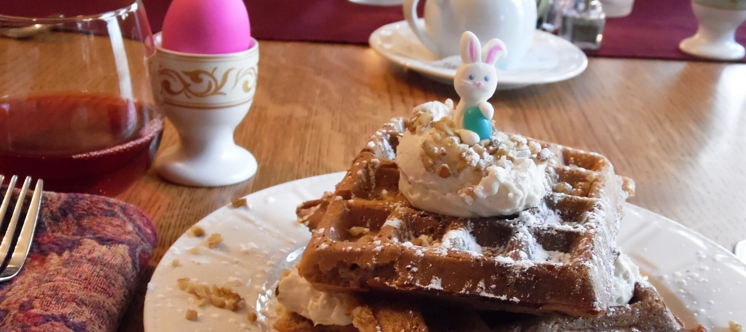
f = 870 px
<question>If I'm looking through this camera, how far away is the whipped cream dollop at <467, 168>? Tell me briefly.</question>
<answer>Roughly 31.9 cm from the viewpoint.</answer>
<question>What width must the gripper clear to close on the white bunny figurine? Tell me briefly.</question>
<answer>The white bunny figurine: about 1.5 cm.</answer>
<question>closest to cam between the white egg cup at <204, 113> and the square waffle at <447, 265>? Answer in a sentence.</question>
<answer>The square waffle sits closer.</answer>
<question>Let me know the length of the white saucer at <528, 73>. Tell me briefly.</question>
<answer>Estimated 15.2 cm.</answer>
